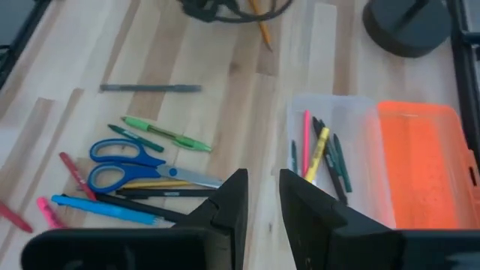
With respect to the gripper tips, the lateral displacement of the pink pen @ (x=42, y=205) is 26.1 centimeters to the left.
With respect to the fingers, the black pen @ (x=319, y=124) is located on the right.
Distance from the claw tips to the scissors is estimated at 26.4 centimeters.
